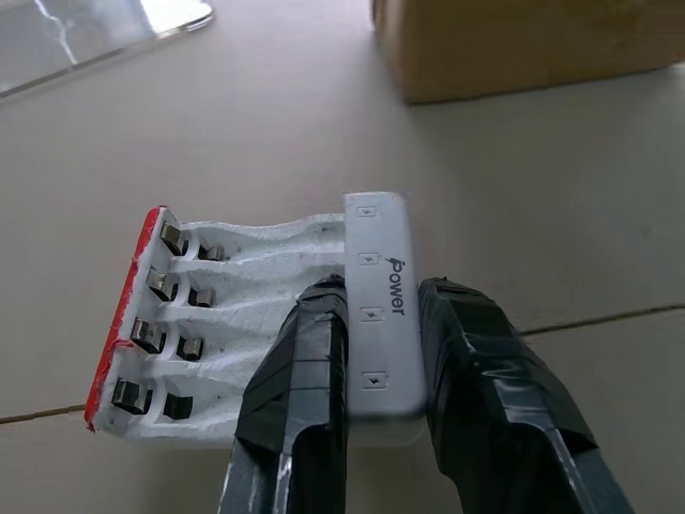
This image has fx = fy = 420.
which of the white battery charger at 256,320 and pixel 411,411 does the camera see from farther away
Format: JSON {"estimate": "white battery charger at 256,320"}
